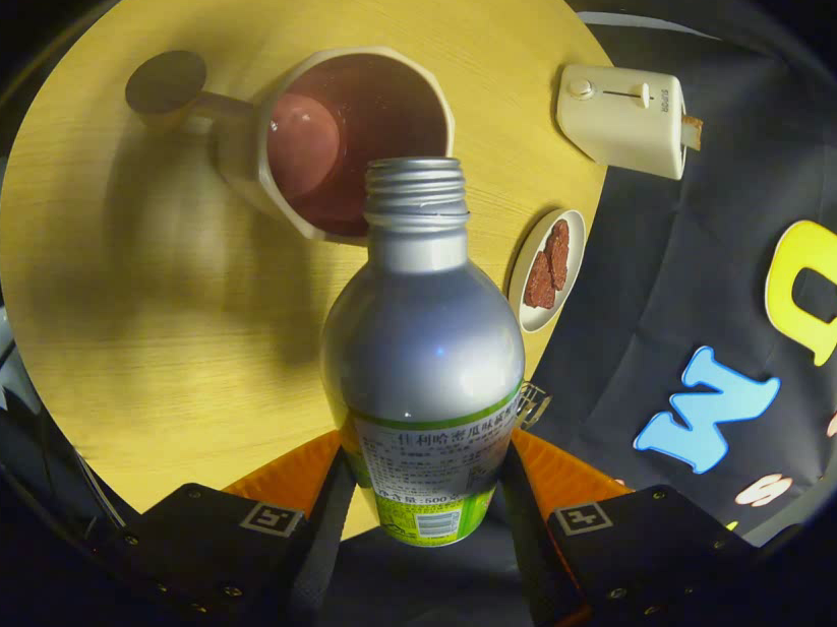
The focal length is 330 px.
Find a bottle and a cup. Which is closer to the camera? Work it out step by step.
Bottle: at (421, 339), depth ~ 7.8 cm
Cup: at (331, 108), depth ~ 17.8 cm
Compare the depths: 7.8 < 17.8
Answer: bottle
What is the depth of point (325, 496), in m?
0.085
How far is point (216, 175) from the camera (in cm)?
17.5
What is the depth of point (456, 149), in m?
0.288
